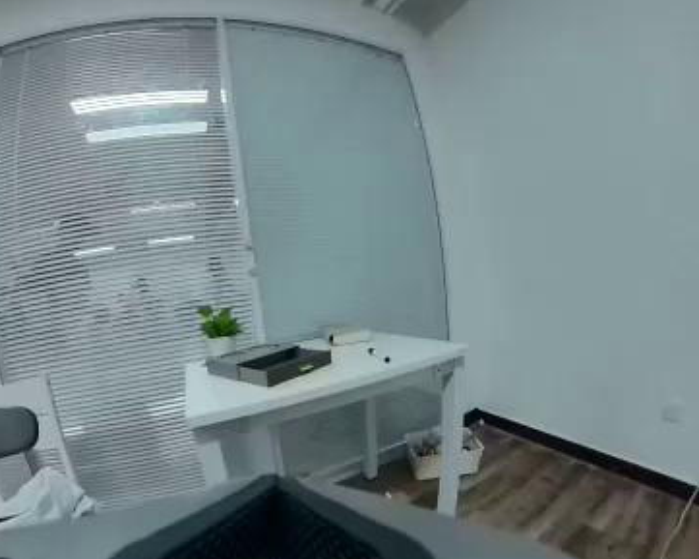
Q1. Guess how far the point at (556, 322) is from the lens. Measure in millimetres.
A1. 1327 mm

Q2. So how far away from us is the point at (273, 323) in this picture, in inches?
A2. 47.0 in

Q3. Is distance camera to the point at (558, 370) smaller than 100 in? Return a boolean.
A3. true

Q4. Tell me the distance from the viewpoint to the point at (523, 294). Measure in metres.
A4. 1.454 m

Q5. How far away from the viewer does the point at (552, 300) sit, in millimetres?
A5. 1346 mm

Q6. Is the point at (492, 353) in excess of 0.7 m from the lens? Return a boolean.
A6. true

